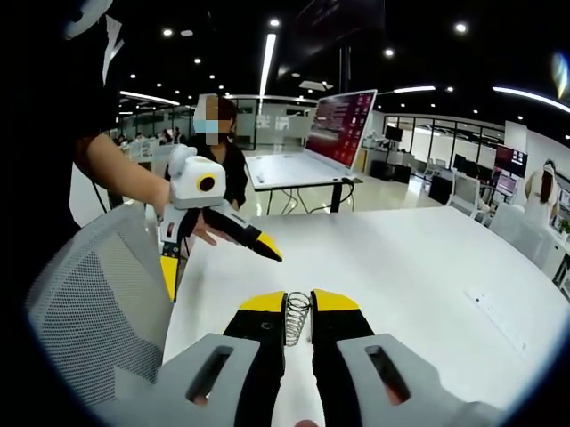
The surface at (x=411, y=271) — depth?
Roughly 14 inches
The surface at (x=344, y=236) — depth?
Roughly 19 inches
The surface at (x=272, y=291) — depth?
Roughly 12 inches
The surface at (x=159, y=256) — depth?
Roughly 11 inches
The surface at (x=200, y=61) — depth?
Roughly 114 inches
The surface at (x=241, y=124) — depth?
Roughly 197 inches
